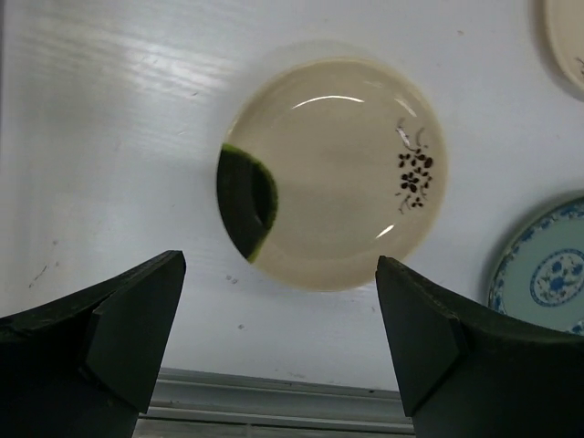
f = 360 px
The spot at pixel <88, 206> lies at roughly 0.23 m from the camera.
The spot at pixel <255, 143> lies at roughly 0.23 m from the camera.
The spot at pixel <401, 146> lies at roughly 0.24 m from the camera.
